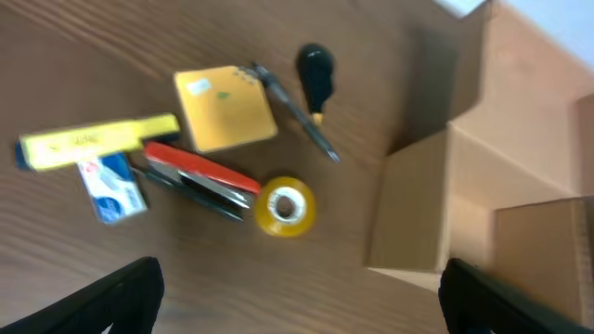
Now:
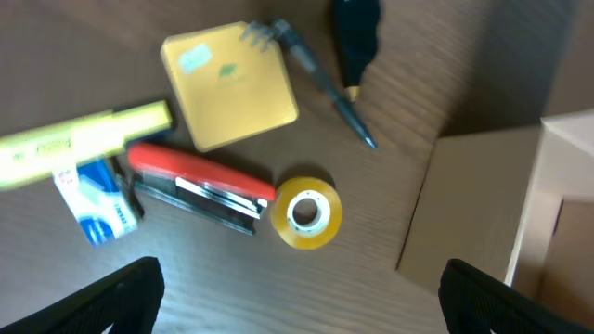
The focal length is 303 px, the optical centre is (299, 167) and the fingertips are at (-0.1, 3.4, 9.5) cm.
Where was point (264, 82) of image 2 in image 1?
[251, 106]
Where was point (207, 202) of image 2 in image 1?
[205, 192]
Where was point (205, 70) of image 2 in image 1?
[206, 95]
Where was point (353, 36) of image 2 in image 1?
[315, 79]
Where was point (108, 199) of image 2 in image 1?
[122, 185]
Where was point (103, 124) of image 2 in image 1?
[125, 126]
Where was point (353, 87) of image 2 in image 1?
[317, 114]
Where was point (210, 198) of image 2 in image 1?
[209, 188]
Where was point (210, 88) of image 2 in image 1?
[209, 107]
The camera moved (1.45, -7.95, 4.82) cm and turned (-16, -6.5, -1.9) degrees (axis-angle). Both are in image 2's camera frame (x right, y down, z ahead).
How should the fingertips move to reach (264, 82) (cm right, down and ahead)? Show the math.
In image 1: (251, 106)
Lens distortion: small
Without the rotation = (251, 106) rotated by (16, 6.5, 1.9) degrees = (287, 10)
Shift in y = 10 - 82 = -72 px
Pixels from centre = 10 - 167 = -157 px
Depth = (focal length · move down - pixels from centre · move ahead) / shift = (303 · (-7.95) - (-157) · 4.82) / (-72) = (-2408.85 - (-756.74)) / (-72) = -1652.11 / (-72) = 22.9 cm
Right of the camera = (x - centre x) · depth / focal length = (264 - 299) · 22.9 / 303 = -2.6 cm
Down from the camera = (y - centre y) · depth / focal length = (82 - 167) · 22.9 / 303 = -6.4 cm
From the fingertips = (right, down, depth) - fingertips = (-2.6, -6.4, 22.9) - (-0.1, 3.4, 9.5) = (-2.5, -9.8, 13.4) cm
Would the fingertips close on that exact spot? no
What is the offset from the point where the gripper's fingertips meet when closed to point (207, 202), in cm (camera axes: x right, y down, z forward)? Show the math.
In image 1: (205, 192)
Lens distortion: small
Without the rotation = (205, 192) rotated by (16, 6.5, 1.9) degrees = (241, 104)
Shift in y = 104 - 202 = -98 px
Pixels from centre = 104 - 167 = -63 px
Depth = (focal length · move down - pixels from centre · move ahead) / shift = (303 · (-7.95) - (-63) · 4.82) / (-98) = (-2408.85 - (-303.66)) / (-98) = -2105.19 / (-98) = 21.5 cm
Right of the camera = (x - centre x) · depth / focal length = (207 - 299) · 21.5 / 303 = -6.5 cm
Down from the camera = (y - centre y) · depth / focal length = (202 - 167) · 21.5 / 303 = 2.5 cm
From the fingertips = (right, down, depth) - fingertips = (-6.5, 2.5, 21.5) - (-0.1, 3.4, 9.5) = (-6.4, -0.9, 12.0) cm
Would the fingertips close on that exact spot? no
